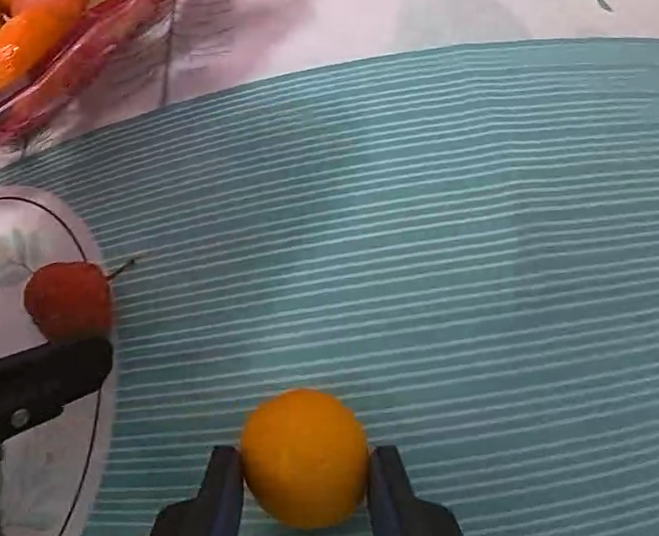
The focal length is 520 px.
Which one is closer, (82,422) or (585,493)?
(585,493)

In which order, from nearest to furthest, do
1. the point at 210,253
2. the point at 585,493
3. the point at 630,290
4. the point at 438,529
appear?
the point at 438,529 < the point at 585,493 < the point at 630,290 < the point at 210,253

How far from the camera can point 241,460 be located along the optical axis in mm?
114

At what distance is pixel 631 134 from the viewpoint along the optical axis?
162 millimetres

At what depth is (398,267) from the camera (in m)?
0.156

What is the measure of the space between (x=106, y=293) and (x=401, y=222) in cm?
9.7

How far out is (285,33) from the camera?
0.214 m

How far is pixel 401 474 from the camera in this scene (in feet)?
0.337

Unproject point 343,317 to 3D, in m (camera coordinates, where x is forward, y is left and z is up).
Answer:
(0.151, -0.004, -0.014)

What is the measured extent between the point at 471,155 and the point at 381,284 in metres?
0.057

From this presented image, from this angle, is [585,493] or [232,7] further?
[232,7]

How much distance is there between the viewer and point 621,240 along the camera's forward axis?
147 millimetres

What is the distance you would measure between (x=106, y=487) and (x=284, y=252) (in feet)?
0.313

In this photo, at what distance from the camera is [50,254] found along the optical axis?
7.29 inches

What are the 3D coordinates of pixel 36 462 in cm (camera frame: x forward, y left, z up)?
(14.9, 10.2, -6.5)

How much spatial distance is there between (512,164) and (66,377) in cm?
15.1

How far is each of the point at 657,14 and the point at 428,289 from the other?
0.187 m

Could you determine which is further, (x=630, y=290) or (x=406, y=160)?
(x=406, y=160)

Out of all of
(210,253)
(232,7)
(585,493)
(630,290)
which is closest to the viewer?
(585,493)

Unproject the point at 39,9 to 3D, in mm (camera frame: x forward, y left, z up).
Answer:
(173, 119, 113)

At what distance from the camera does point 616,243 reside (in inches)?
5.77

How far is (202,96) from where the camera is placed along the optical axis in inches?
8.08

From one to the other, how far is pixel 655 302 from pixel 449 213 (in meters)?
0.072
